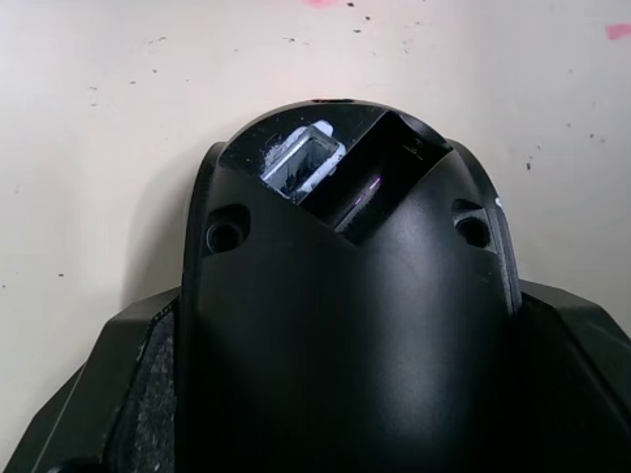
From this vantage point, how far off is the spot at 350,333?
Somewhere near 7.7 centimeters.
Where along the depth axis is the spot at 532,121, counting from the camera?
Close to 12.5 centimeters.
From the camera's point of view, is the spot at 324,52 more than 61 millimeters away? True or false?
true
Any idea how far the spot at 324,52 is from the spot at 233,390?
About 9.1 centimeters apart.
